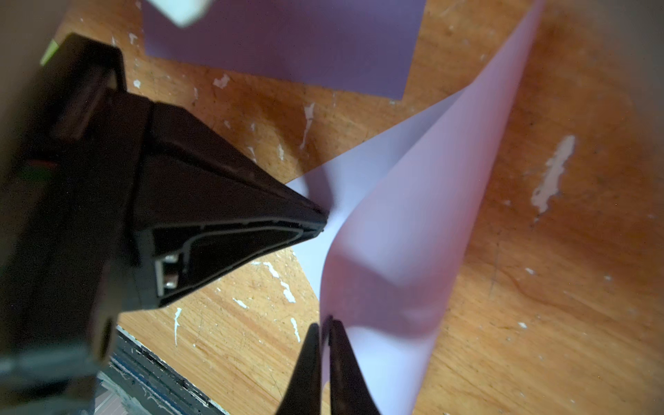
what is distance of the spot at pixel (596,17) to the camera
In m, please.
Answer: 0.074 m
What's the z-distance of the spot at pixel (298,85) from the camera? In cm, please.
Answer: 11.2 cm
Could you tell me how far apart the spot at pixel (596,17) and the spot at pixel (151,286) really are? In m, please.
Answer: 0.171 m
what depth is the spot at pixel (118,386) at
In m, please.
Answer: 0.303 m
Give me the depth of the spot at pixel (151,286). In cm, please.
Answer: 8.3 cm
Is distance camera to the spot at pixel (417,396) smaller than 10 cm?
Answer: no
